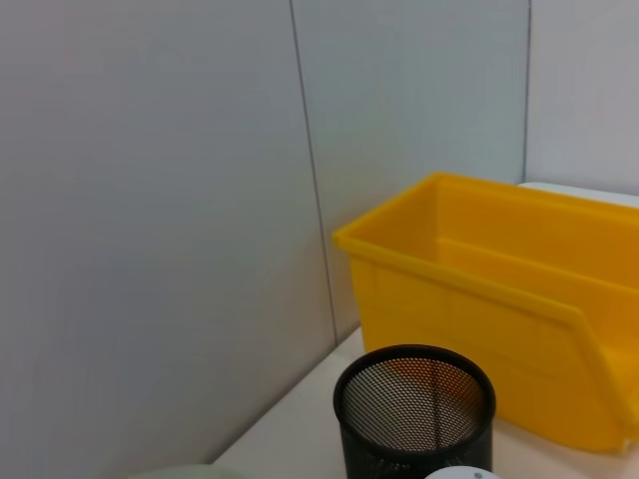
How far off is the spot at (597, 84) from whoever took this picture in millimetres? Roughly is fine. 702 millimeters
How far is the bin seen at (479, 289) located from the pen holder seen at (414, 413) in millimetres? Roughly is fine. 85 millimeters
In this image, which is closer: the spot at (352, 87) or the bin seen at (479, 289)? the bin seen at (479, 289)
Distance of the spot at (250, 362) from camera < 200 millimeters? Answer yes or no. no
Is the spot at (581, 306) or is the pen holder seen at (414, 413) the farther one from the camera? the spot at (581, 306)
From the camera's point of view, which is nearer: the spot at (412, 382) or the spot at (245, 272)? the spot at (412, 382)
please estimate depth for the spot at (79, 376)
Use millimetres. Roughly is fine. 334 millimeters
